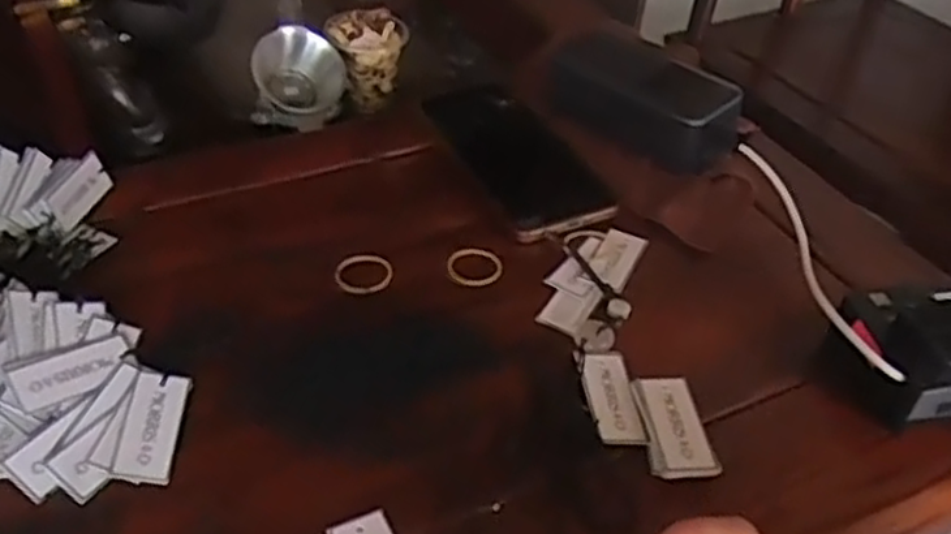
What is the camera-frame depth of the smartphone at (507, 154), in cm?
61.0
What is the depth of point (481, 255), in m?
0.529
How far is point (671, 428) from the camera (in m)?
0.434
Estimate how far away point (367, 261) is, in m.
0.519
